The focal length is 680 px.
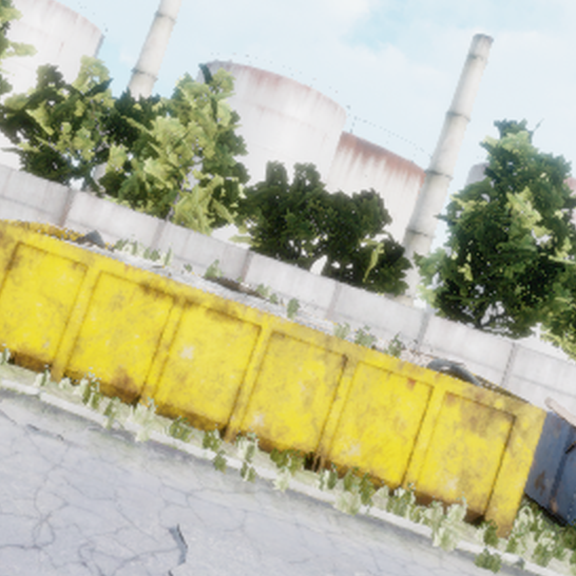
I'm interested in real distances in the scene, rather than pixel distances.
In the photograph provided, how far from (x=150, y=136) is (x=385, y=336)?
1016cm

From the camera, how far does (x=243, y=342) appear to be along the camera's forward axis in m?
13.8

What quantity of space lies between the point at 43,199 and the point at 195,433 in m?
10.2

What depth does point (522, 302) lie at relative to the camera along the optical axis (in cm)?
2540

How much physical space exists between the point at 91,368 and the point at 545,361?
48.7ft

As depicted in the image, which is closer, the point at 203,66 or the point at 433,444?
the point at 433,444

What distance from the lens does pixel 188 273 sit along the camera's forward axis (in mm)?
17050

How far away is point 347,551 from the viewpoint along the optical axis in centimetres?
1065

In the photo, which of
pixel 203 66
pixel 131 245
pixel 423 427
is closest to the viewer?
pixel 423 427

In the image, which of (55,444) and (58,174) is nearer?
(55,444)

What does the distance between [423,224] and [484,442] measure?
38.2 m

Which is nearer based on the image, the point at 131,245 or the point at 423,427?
the point at 423,427

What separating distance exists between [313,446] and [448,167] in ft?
134

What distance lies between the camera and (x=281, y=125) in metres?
50.2

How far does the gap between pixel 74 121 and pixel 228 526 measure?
20352mm

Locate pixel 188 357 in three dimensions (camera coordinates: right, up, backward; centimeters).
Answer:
(-202, -131, -1368)

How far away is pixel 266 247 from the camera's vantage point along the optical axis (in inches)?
1017

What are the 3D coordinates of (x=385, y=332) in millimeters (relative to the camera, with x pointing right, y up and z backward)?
(2919, -1223, -21596)

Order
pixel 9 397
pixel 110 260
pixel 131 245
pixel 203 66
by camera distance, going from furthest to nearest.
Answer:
pixel 203 66 → pixel 131 245 → pixel 110 260 → pixel 9 397

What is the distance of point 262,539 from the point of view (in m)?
9.89

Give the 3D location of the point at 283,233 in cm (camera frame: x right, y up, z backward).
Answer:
(-23, 224, -2613)

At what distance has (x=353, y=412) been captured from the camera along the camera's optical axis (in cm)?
1412

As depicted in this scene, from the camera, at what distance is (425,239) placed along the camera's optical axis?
169 feet
